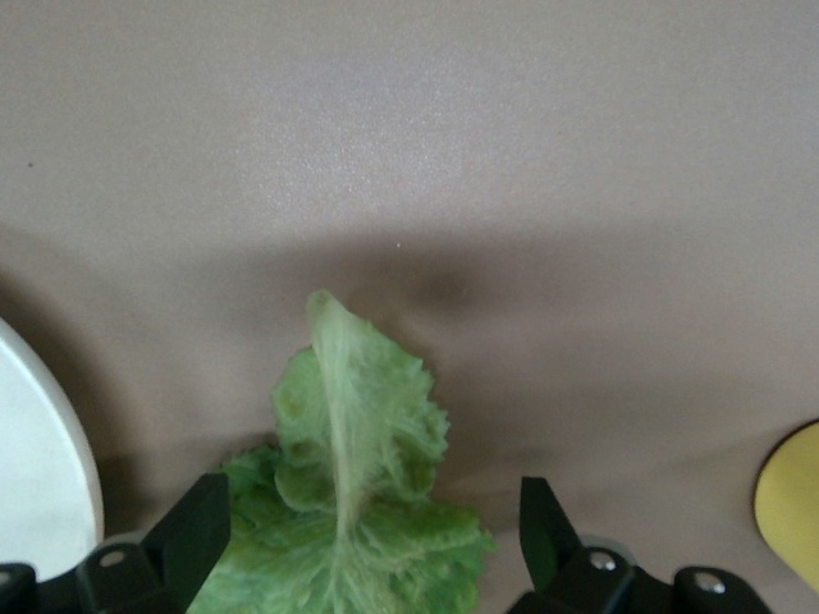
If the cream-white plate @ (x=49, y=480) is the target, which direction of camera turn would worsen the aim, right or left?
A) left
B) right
B) right
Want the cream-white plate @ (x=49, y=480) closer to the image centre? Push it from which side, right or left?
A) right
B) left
B) left
